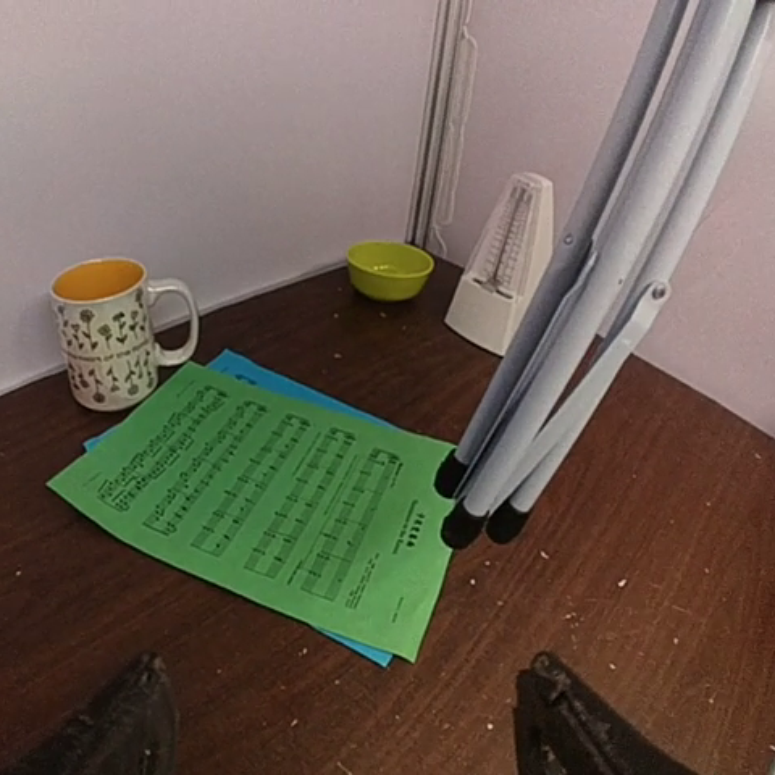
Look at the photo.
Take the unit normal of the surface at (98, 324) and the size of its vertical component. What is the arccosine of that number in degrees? 88
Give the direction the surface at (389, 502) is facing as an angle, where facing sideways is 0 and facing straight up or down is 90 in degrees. 88
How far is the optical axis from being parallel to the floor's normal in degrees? 54
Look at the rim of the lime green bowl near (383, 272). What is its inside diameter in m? 0.106
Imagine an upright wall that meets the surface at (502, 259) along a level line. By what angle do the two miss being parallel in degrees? 6
